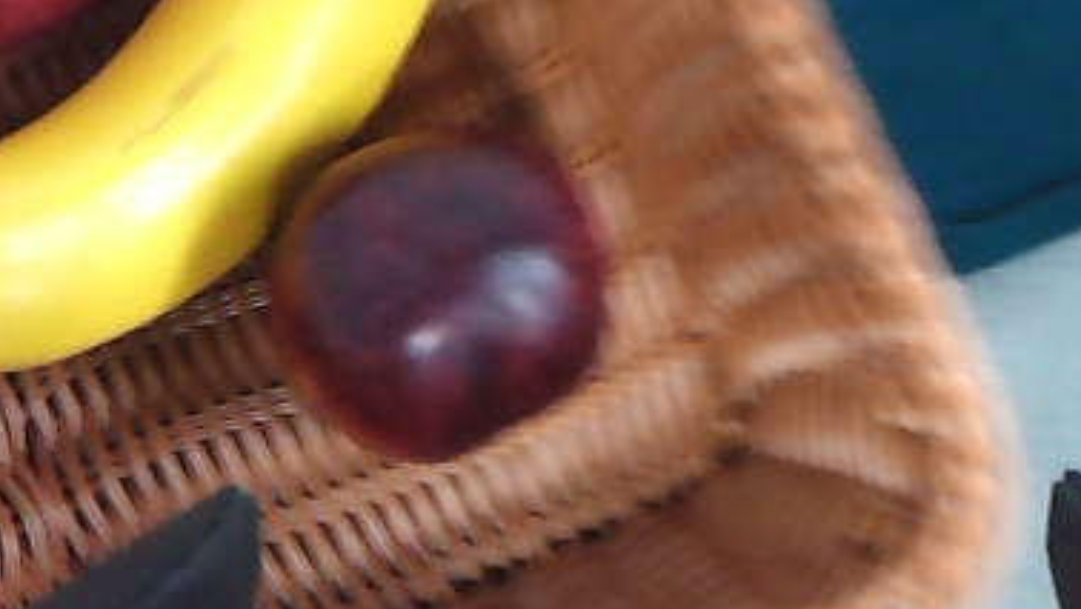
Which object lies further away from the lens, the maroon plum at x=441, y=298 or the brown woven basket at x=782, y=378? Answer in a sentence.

My answer is the brown woven basket.

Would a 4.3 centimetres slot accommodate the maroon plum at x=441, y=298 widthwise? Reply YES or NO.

NO.

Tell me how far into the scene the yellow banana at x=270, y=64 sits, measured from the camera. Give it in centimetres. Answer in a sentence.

I'd say 23.6 centimetres.

